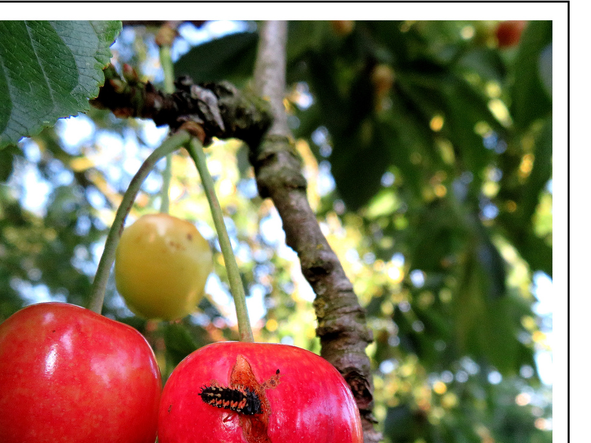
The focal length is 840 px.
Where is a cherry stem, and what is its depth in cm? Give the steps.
Location: (223, 241)
Endpoints: (194, 137), (250, 341)
Size in pixels = sqrt((250 - 194)^2 + (341 - 137)^2) = 212 px
Physical size ≈ 2.6 cm
Distance = focal length * physical size / size in pixels = 840 * 2.6 / 212 = 10.3 cm
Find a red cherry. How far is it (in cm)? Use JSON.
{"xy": [67, 402], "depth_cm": 9.3}
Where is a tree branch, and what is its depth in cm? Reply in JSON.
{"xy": [326, 288], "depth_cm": 11.1}
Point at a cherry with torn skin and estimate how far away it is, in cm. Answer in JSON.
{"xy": [260, 437], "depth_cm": 8.8}
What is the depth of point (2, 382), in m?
0.094
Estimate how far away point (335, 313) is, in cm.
10.9
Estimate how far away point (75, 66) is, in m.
0.091
